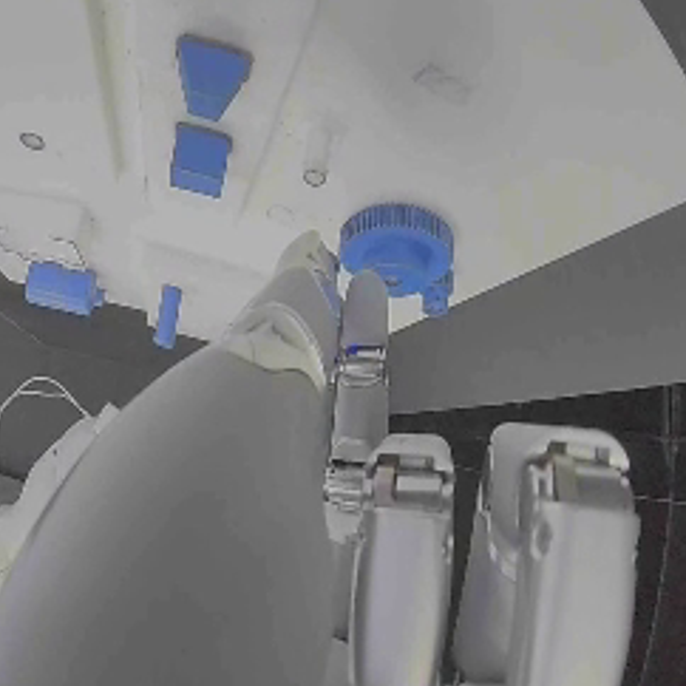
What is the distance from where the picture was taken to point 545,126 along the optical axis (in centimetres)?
13.3

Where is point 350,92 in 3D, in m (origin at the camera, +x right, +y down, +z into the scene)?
(0.006, -0.073, 0.133)

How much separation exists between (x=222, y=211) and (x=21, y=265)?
0.24 metres

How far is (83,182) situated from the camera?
17.3cm

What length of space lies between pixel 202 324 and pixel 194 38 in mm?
269

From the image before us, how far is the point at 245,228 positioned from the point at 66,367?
1.02 meters

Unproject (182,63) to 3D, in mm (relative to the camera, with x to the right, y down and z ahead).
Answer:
(-44, -71, 101)

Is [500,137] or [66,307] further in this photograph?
[66,307]

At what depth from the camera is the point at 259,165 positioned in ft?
0.52

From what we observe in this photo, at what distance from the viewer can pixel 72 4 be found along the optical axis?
0.08 meters

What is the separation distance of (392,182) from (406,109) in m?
0.04

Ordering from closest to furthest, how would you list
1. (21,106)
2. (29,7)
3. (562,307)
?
(29,7)
(21,106)
(562,307)

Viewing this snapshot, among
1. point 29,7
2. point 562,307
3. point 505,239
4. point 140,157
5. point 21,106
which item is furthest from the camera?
point 562,307

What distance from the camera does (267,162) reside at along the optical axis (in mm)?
169

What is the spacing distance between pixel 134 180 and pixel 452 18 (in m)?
0.16

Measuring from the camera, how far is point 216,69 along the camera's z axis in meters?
0.10

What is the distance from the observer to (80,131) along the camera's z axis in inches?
5.11

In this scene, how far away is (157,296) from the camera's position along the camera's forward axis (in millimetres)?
285

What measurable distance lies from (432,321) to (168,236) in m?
0.22

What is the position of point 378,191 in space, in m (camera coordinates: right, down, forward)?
(0.018, -0.057, 0.182)

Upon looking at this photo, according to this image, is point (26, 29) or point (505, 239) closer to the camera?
point (26, 29)

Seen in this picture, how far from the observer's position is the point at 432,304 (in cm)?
23.5

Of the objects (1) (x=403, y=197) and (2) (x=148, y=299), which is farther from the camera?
(2) (x=148, y=299)
